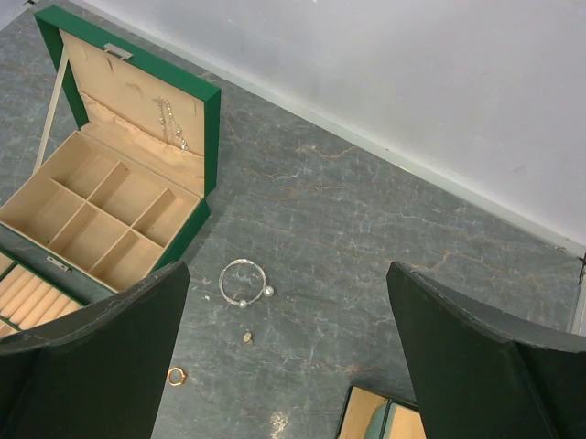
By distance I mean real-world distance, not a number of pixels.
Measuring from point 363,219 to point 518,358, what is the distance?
1.714 feet

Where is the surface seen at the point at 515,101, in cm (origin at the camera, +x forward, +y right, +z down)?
(45.4, 28.7, -15.3)

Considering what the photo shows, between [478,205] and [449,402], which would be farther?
[478,205]

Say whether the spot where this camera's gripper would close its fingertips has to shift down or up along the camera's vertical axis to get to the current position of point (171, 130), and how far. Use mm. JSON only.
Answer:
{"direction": "up", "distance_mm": 139}

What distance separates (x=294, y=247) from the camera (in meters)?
0.556

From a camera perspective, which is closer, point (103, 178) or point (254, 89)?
point (103, 178)

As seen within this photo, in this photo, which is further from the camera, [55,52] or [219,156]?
[219,156]

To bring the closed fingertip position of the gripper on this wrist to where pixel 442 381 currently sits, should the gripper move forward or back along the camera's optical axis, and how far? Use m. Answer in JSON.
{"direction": "back", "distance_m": 0.051}

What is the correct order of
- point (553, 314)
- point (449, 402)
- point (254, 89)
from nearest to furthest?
point (449, 402) < point (553, 314) < point (254, 89)

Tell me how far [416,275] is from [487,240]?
21.32 inches

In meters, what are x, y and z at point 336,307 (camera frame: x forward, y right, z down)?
(0.528, 0.066, 0.129)

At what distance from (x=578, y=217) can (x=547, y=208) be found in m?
0.043

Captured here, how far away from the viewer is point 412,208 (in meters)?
0.595

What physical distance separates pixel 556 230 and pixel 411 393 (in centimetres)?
37.7

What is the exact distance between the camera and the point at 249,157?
60.6cm

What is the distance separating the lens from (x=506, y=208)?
610 mm

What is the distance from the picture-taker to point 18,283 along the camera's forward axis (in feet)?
1.601

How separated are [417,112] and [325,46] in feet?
0.558

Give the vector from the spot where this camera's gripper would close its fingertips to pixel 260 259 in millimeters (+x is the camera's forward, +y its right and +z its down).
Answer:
(396, -45, 38)

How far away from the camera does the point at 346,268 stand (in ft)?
1.805

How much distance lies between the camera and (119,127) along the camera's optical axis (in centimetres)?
50.7

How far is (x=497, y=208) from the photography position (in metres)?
0.610

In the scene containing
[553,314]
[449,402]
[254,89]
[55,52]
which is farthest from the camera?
[254,89]

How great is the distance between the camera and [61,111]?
61.1 centimetres

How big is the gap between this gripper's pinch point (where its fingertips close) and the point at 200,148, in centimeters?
36.0

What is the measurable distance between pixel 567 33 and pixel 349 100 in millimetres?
295

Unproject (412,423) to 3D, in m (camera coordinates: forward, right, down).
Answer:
(0.329, 0.112, 0.189)
